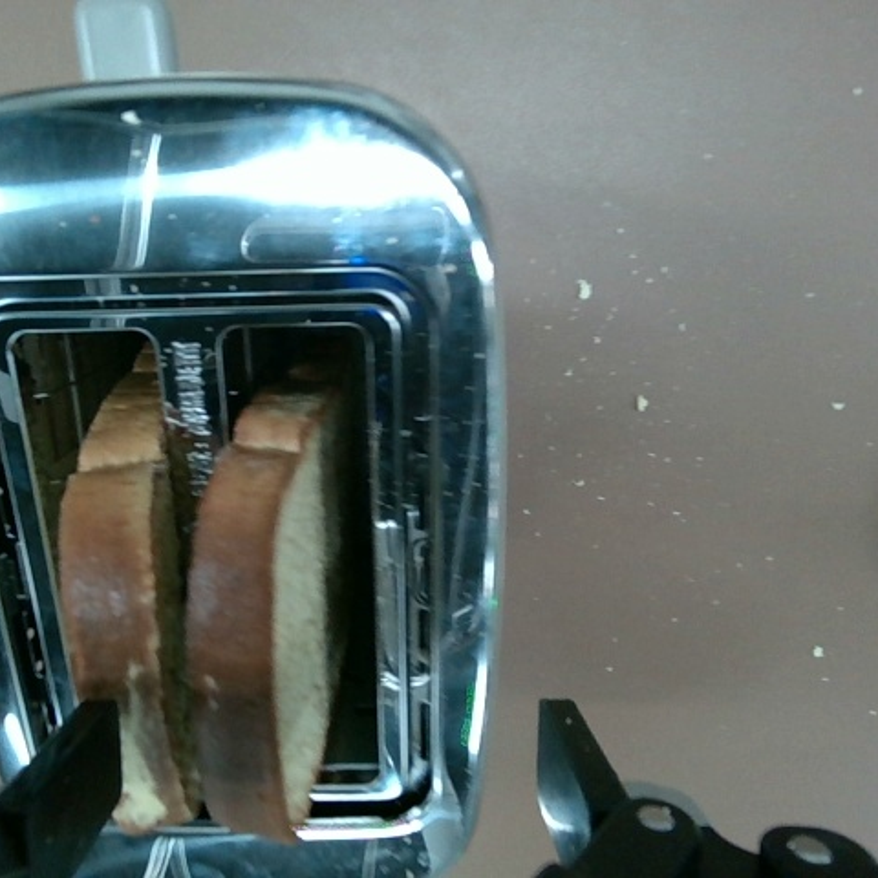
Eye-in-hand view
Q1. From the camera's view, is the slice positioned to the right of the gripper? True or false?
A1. false

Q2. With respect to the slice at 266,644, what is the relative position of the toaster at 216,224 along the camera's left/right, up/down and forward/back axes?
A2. 1.3 cm to the left / 9.2 cm up / 1.1 cm forward

